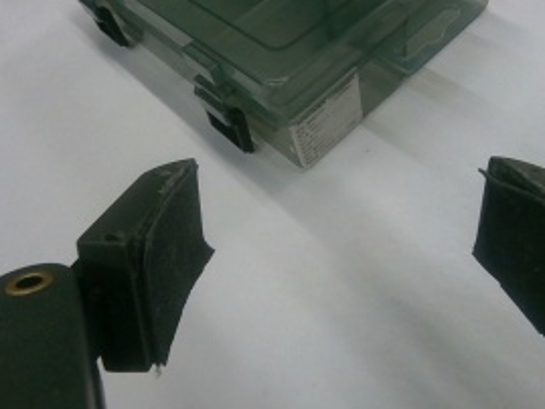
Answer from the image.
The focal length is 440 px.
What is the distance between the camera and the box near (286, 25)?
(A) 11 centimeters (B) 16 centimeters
(B) 16 centimeters
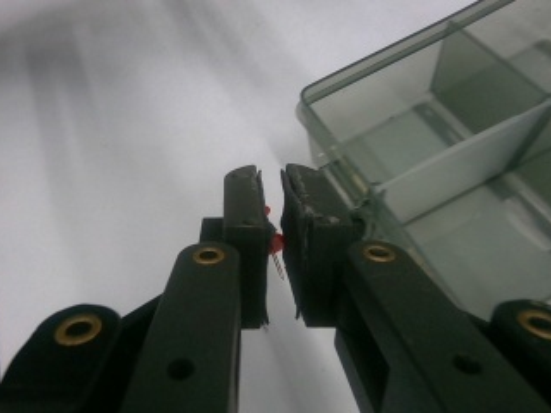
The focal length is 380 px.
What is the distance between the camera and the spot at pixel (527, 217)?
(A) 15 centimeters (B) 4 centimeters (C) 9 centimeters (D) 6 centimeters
(A) 15 centimeters
